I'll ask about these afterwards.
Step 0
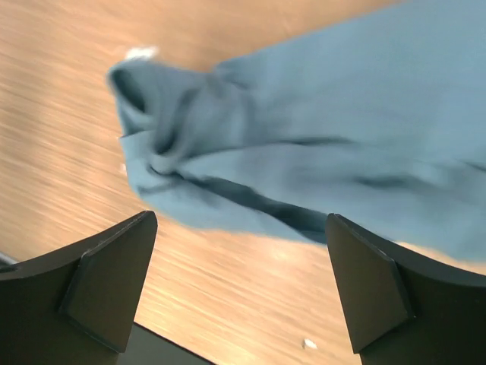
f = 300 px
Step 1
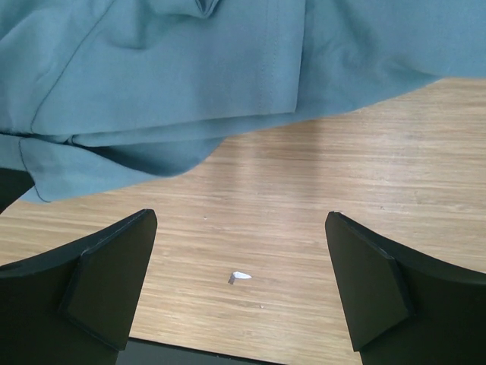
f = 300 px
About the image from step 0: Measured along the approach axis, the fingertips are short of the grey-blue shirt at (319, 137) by 17.9 centimetres.
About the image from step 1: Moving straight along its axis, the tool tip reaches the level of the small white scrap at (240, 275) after 2.5 centimetres.
